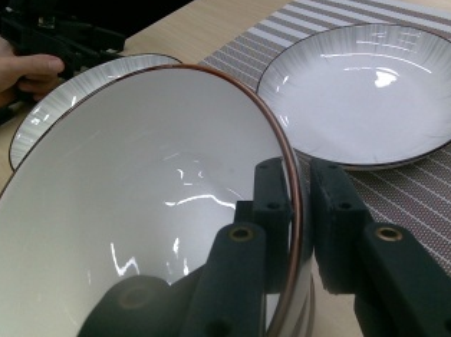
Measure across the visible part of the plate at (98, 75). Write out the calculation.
True span ≈ 16.1 cm
Edges: (12, 143), (151, 54)
Apparent span = √((151 - 12)² + (143 - 54)²) = 165 px
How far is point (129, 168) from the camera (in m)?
0.186
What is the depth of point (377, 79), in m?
0.298
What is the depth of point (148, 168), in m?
0.186
